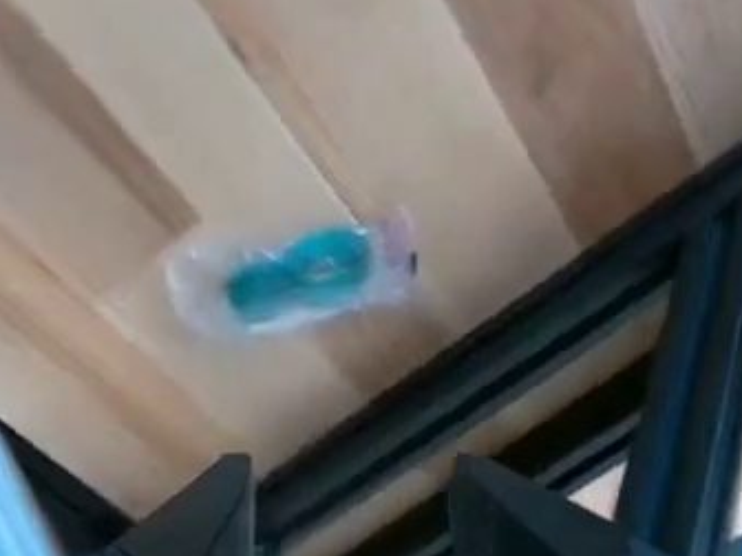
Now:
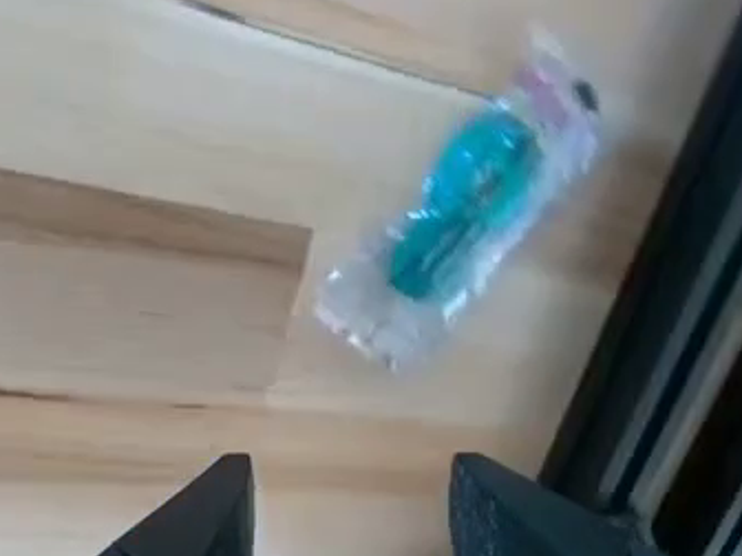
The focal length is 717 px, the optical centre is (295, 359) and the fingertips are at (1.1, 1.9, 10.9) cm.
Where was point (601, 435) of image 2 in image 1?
[303, 479]
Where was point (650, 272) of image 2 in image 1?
[389, 401]
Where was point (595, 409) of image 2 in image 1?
[309, 462]
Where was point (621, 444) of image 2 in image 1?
[305, 495]
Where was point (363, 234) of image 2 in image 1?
[231, 245]
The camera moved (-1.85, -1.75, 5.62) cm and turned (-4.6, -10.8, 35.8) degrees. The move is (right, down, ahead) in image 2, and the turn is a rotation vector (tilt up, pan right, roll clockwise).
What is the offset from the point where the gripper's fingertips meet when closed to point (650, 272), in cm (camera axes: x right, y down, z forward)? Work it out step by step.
Match in image 1: (389, 401)
Lens distortion: small
Without the rotation = (389, 401) rotated by (4.6, 10.8, -35.8) degrees = (513, 239)
Parallax in x = 513 - 650 = -137 px
Pixels from centre = 513 - 295 = 218 px
Depth = (focal length × move right - pixels from centre × move ahead) / parallax = (717 × (-1.85) - 218 × 5.62) / (-137) = (-1326.45 - 1225.16) / (-137) = -2551.61 / (-137) = 18.6 cm
Right of the camera = (x - centre x) × depth / focal length = (650 - 295) × 18.6 / 717 = 9.2 cm
Down from the camera = (y - centre y) × depth / focal length = (272 - 359) × 18.6 / 717 = -2.3 cm
Offset = (right, down, depth) - fingertips = (9.2, -2.3, 18.6) - (1.1, 1.9, 10.9) = (8.1, -4.2, 7.7) cm
Between the fingers? no
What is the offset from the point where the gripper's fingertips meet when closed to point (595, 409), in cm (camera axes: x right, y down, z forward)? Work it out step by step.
Match in image 1: (309, 462)
Lens distortion: small
Without the rotation = (309, 462) rotated by (4.6, 10.8, -35.8) degrees = (479, 340)
Parallax in x = 479 - 595 = -116 px
Pixels from centre = 479 - 295 = 184 px
Depth = (focal length × move right - pixels from centre × move ahead) / parallax = (717 × (-1.85) - 184 × 5.62) / (-116) = (-1326.45 - 1034.08) / (-116) = -2360.53 / (-116) = 20.3 cm
Right of the camera = (x - centre x) × depth / focal length = (595 - 295) × 20.3 / 717 = 8.5 cm
Down from the camera = (y - centre y) × depth / focal length = (409 - 359) × 20.3 / 717 = 1.4 cm
Offset = (right, down, depth) - fingertips = (8.5, 1.4, 20.3) - (1.1, 1.9, 10.9) = (7.4, -0.5, 9.4) cm
Between the fingers? no
